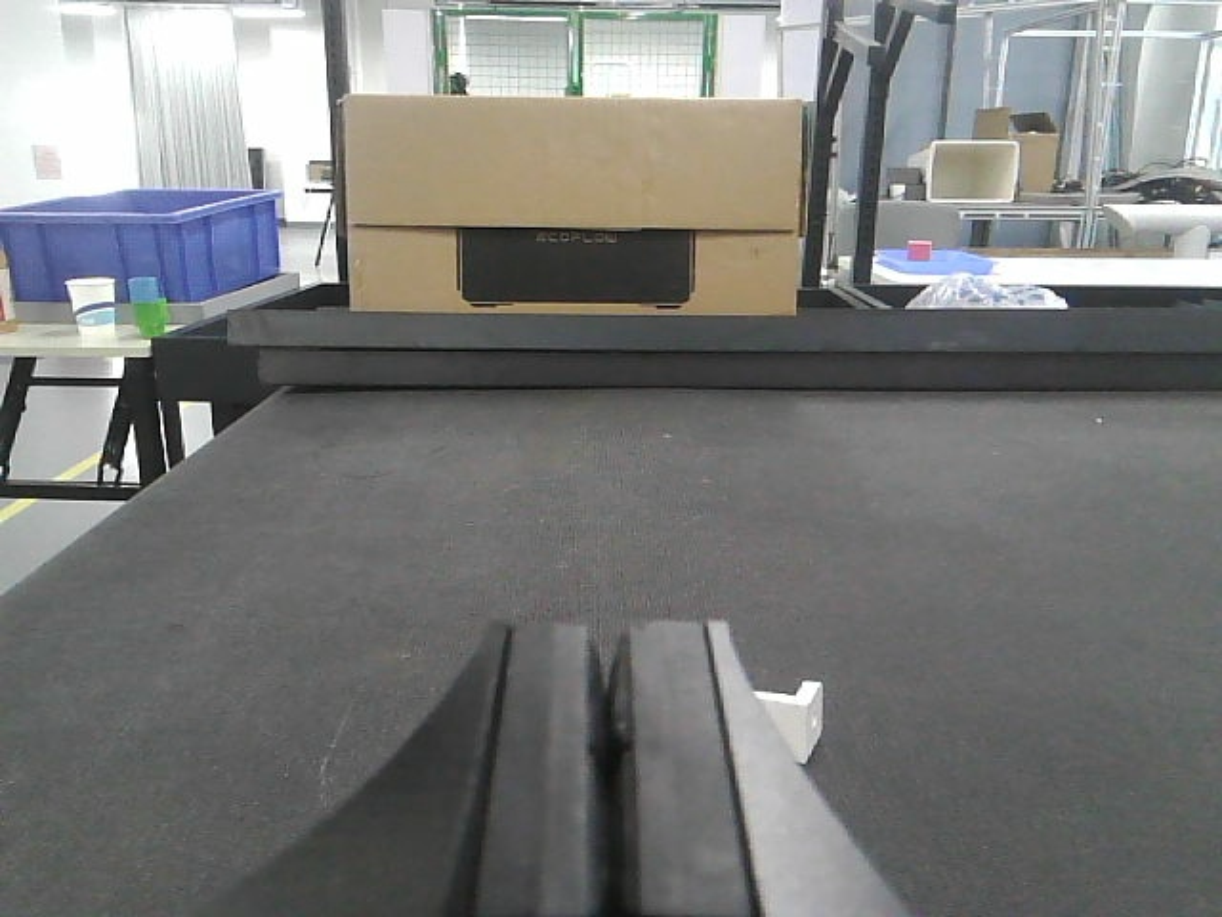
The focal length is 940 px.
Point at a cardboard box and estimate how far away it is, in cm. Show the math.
Position in the image: (499, 205)
Endpoints: (347, 203), (796, 207)
Apparent size = √((796 - 347)² + (207 - 203)²) = 449 px
Real size ≈ 45.3 cm
Depth = focal length × real size / apparent size = 940 × 45.3 / 449 = 94.8 cm
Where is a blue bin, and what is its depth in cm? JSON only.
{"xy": [210, 243], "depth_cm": 155.6}
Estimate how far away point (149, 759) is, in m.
0.382
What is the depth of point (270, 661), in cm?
45.4
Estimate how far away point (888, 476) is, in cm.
71.4
